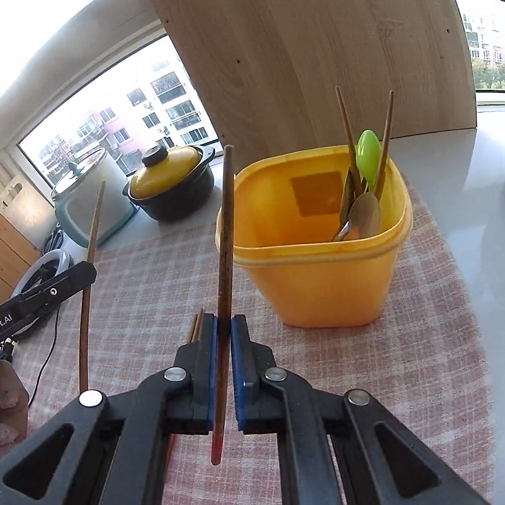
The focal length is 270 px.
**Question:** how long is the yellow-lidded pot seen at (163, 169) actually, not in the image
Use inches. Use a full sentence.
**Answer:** Measured end to end, the yellow-lidded pot seen at (163, 169) is approximately 5.5 inches.

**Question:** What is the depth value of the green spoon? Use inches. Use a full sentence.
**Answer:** From where the picture was taken, the green spoon is about 7.2 inches away.

